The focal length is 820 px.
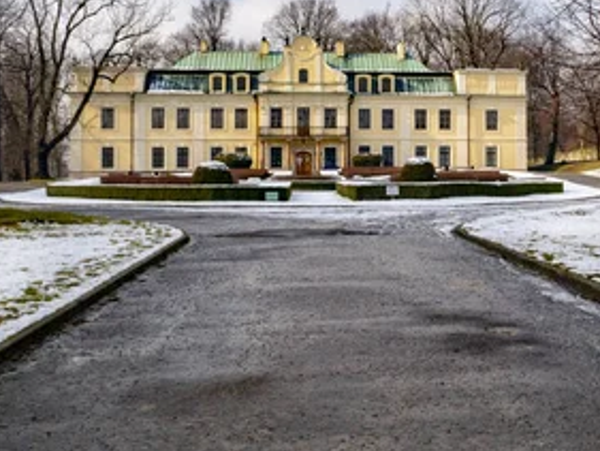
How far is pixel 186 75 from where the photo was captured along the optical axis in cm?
6719

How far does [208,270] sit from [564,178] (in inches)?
1904

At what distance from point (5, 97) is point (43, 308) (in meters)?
61.4

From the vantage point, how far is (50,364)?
622 cm

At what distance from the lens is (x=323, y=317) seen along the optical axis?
7.73m

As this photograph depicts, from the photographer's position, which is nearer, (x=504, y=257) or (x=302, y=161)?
(x=504, y=257)

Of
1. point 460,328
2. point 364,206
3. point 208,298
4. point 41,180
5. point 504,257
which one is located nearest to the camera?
point 460,328

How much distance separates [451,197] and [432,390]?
105 ft

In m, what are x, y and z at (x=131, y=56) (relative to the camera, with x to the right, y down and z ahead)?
(-11.97, -12.13, 59.56)

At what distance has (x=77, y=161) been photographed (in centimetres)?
6695

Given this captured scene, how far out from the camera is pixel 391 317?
7.63 metres

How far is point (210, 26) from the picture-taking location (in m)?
78.2

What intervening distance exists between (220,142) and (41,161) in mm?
14392

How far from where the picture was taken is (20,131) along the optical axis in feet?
228

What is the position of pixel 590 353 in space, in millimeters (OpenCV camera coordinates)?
(2171, 960, 6032)

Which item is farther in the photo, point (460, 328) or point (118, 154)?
point (118, 154)

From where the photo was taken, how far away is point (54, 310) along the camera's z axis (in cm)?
784

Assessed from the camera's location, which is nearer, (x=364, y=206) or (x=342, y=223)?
(x=342, y=223)

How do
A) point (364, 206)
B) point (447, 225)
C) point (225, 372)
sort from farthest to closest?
point (364, 206), point (447, 225), point (225, 372)

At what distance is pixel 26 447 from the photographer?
434cm

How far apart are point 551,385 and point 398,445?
5.08 ft

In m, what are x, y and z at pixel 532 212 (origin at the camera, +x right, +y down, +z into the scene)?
(7.21, -0.39, 24.87)

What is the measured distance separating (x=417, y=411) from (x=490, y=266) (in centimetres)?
754
